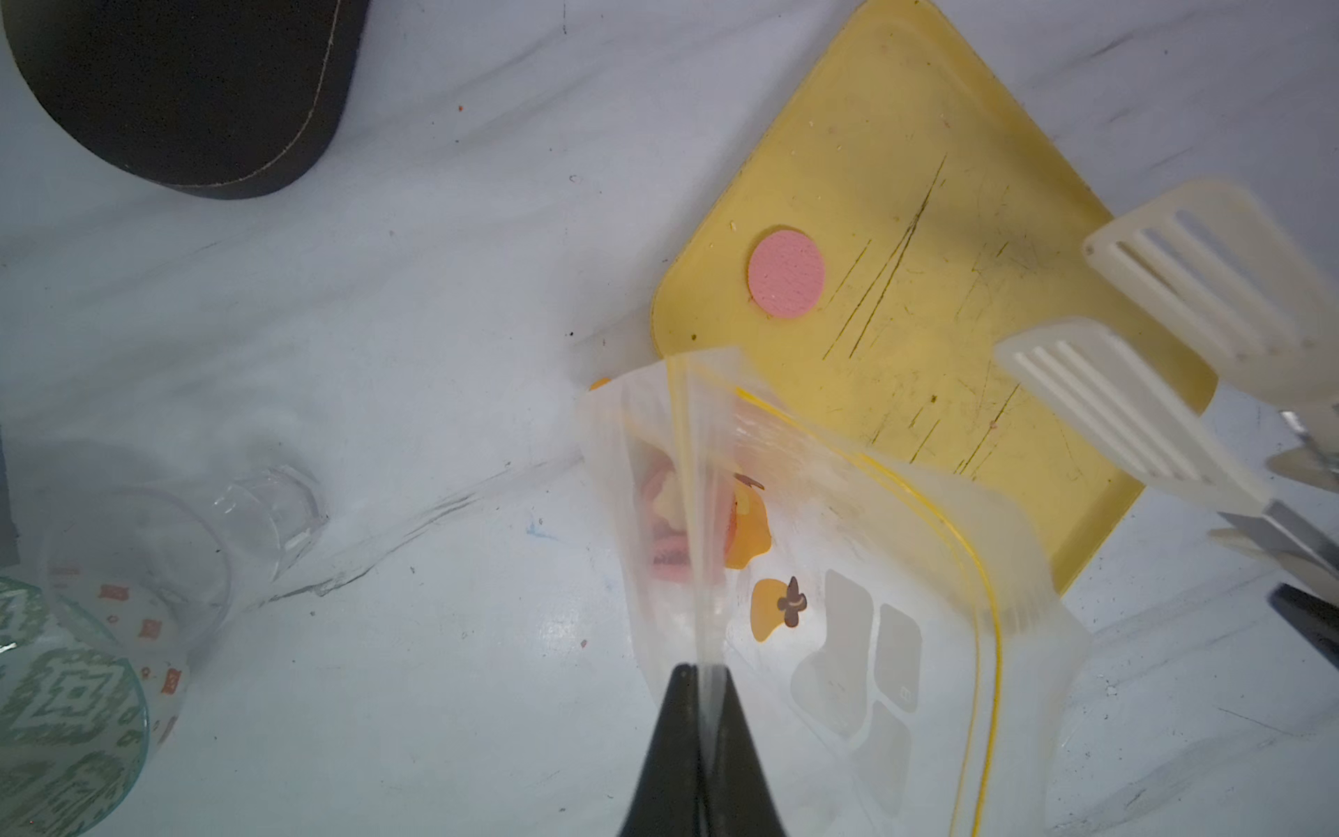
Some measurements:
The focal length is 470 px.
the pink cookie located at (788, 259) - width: 4.2 cm
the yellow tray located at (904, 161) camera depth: 25.5 cm
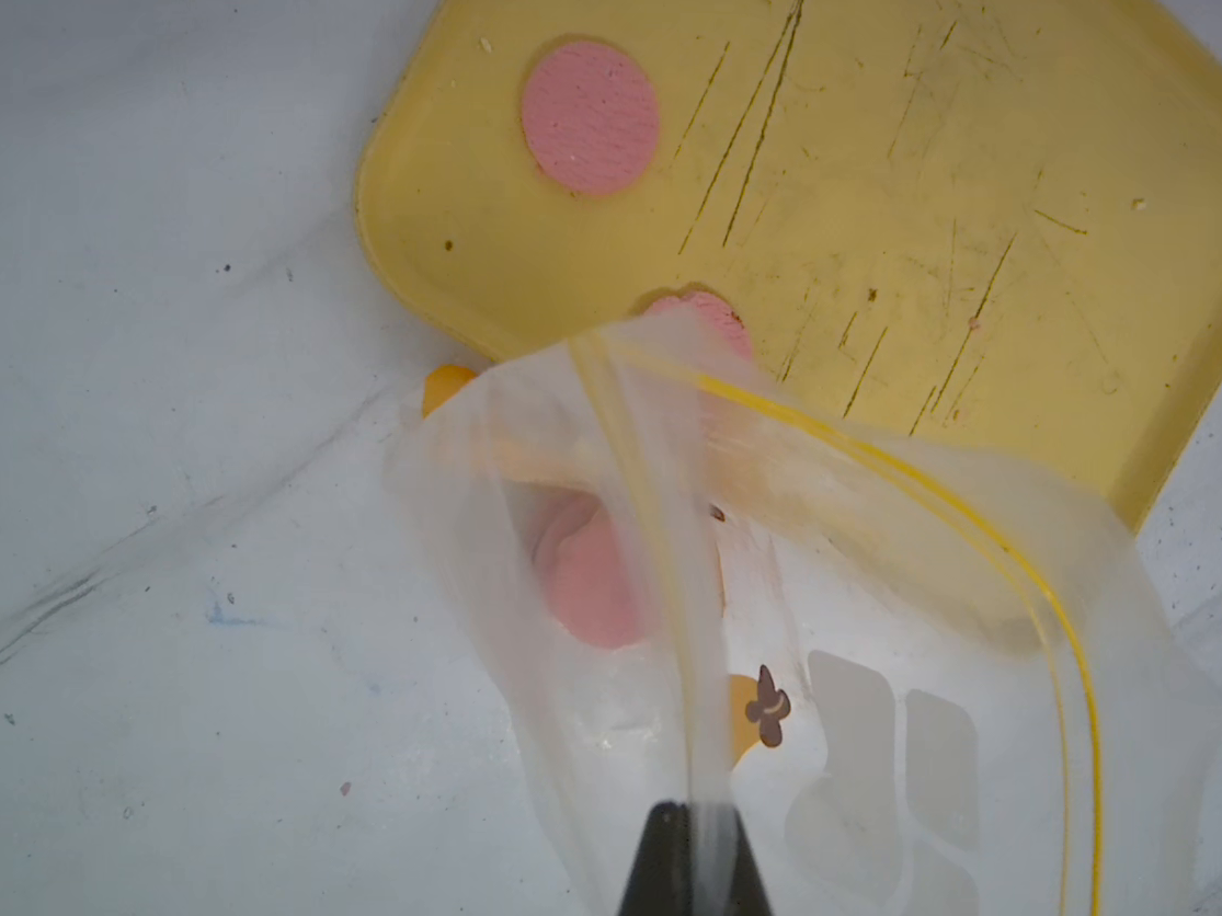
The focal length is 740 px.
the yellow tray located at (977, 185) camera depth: 26.8 cm
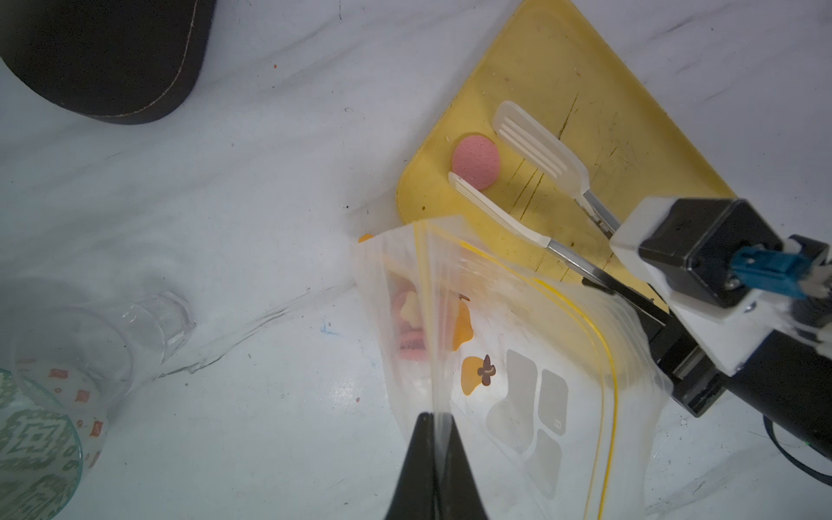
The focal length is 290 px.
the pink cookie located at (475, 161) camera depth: 25.1 cm
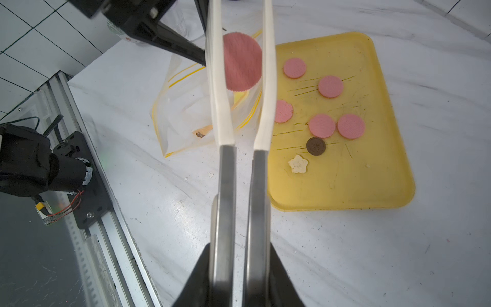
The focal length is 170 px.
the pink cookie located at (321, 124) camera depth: 30.5 cm
